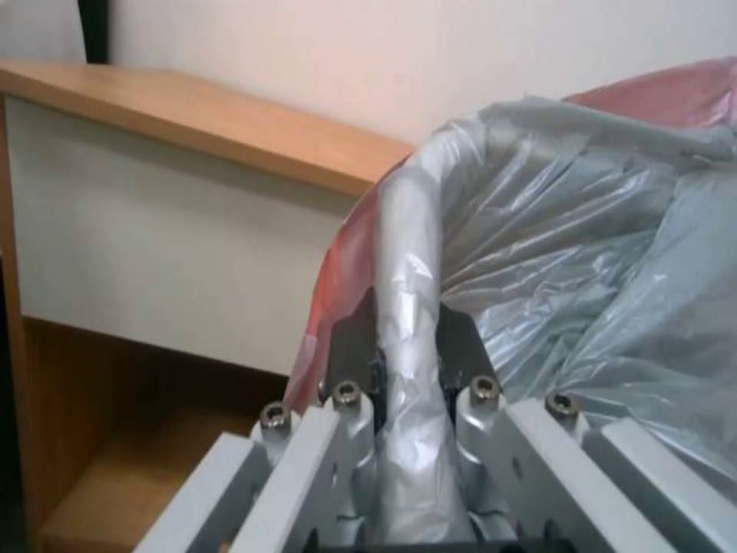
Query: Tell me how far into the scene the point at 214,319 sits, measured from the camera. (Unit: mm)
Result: ~354 millimetres
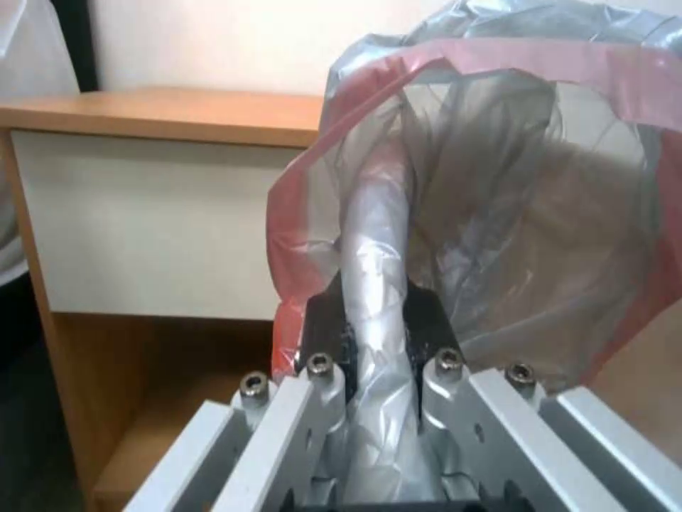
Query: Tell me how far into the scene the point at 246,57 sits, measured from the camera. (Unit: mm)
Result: ~608 millimetres
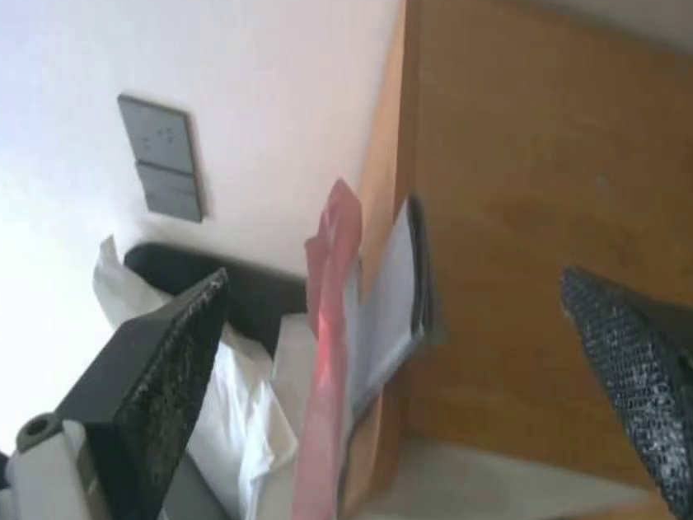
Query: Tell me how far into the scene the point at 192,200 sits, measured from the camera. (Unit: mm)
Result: ~643 millimetres
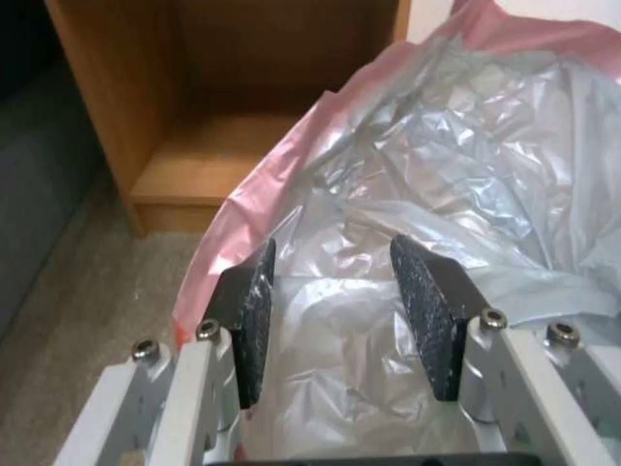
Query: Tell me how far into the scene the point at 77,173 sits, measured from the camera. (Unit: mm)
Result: ~543 millimetres
